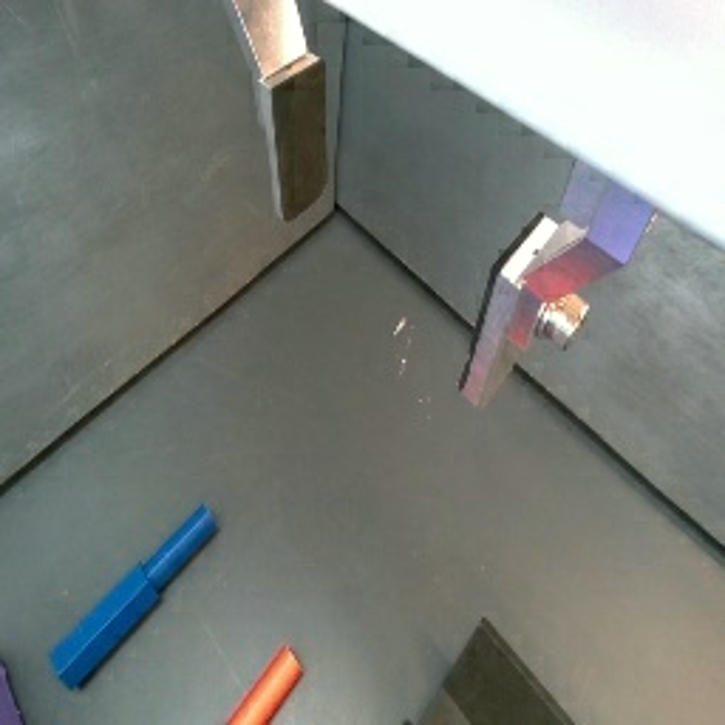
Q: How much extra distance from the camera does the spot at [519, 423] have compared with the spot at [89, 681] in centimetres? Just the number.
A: 7.9
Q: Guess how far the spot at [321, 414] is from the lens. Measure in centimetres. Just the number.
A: 33.7
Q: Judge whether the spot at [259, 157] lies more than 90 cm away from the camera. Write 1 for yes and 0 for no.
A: 0
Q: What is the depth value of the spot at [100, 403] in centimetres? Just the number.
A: 34.1
